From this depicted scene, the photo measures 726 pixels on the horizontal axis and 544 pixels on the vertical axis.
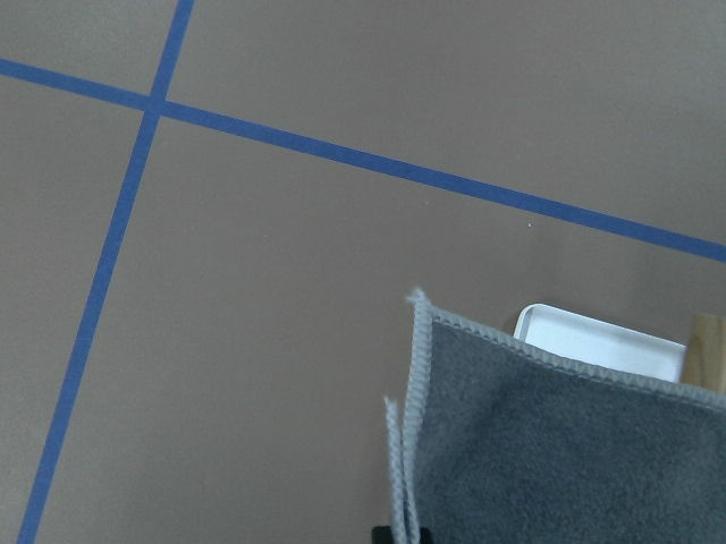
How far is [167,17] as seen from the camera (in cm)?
33.5

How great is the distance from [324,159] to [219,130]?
69 mm

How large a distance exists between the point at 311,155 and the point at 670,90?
9.03 inches

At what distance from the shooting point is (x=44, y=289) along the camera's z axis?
32.6 cm

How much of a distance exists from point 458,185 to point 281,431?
18.6 cm

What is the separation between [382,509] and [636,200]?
0.245 metres

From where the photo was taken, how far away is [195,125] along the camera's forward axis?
0.331 meters

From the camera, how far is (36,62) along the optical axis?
0.334 m

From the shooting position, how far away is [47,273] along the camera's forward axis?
1.071 ft

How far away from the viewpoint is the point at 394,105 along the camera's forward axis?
1.083 ft

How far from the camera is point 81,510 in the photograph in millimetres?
318

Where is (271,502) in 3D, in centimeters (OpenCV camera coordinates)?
(-5.5, 13.7, 31.7)

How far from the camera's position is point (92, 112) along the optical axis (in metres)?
0.332

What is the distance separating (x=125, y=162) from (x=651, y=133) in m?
0.329

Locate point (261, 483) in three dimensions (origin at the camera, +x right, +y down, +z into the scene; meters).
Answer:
(-0.062, 0.126, 0.318)

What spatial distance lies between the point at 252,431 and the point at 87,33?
0.272 meters

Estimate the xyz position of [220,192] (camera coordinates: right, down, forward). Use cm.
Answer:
(-8.9, -5.2, 32.8)

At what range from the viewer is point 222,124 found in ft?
1.085
